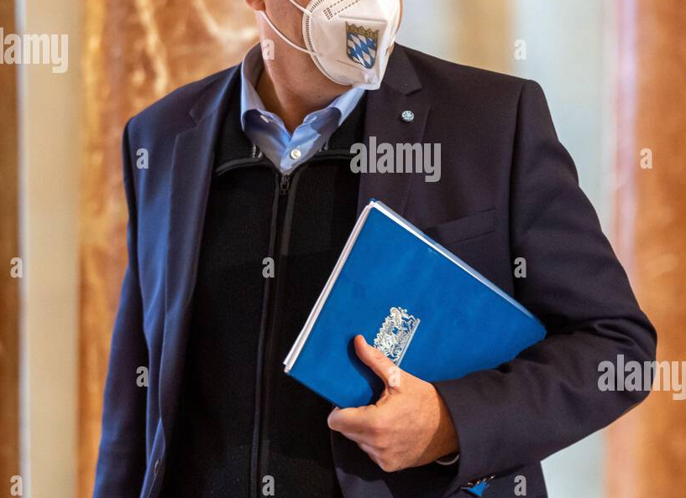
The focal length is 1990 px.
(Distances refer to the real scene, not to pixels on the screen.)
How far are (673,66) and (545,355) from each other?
67.7 inches

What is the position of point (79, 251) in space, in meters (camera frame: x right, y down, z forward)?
(-0.56, 0.00, 4.27)

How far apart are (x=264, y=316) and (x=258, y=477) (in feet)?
0.70

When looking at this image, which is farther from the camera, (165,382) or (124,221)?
(124,221)

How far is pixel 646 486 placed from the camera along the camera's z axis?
4069mm

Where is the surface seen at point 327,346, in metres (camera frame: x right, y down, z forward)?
(-0.02, 0.11, 2.31)

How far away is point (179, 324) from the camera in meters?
2.64

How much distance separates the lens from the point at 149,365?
290 centimetres

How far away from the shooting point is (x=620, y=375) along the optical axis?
2.51 metres

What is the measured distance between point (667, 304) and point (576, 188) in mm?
1517

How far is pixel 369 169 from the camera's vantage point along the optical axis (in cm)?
257

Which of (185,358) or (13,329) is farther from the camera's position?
(13,329)

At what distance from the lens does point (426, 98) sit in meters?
2.72

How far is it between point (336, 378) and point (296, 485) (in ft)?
0.83

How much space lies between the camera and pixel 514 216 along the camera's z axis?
2573 mm

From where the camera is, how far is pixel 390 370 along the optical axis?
2289 mm

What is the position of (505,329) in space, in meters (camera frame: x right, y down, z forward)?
(0.20, 0.10, 2.48)

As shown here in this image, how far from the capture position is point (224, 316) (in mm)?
2653

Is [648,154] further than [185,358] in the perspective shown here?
Yes

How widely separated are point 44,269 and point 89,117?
394mm

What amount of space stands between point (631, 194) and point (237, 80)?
1.36 metres
